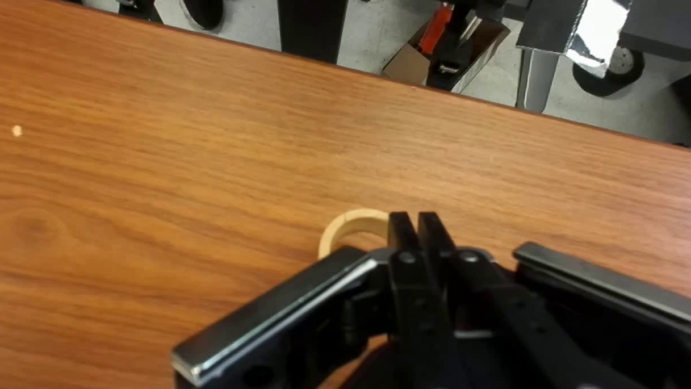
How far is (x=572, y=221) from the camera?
0.762 ft

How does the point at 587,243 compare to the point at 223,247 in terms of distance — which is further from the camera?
the point at 587,243

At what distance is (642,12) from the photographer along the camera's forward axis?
0.294m

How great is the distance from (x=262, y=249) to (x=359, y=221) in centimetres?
5.4

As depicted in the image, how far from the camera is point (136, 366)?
0.197 metres

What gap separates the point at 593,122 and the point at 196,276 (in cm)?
115.4

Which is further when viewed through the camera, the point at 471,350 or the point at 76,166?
the point at 76,166

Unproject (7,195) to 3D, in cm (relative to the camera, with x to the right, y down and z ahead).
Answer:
(-16.5, 0.1, 20.5)

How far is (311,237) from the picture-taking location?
21.6 centimetres

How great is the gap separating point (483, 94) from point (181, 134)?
3.205 ft

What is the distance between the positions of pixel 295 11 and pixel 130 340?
0.413 meters

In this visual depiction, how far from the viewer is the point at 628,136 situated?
0.808 ft

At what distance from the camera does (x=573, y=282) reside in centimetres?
11.4

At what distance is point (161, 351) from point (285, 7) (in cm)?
42.0

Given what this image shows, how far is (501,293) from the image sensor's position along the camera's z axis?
0.102m

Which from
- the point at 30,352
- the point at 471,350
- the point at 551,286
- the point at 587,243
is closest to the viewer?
the point at 471,350

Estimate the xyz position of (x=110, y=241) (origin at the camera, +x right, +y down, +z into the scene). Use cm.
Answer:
(-11.6, 2.3, 20.6)

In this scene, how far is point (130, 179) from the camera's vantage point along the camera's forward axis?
0.694 ft

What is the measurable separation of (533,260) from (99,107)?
215mm

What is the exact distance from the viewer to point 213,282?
20.7 centimetres

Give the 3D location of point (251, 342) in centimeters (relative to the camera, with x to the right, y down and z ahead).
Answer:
(-2.0, 3.2, 9.1)

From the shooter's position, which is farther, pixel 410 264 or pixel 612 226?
pixel 612 226

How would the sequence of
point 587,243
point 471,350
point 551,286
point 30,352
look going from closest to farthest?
point 471,350 → point 551,286 → point 30,352 → point 587,243
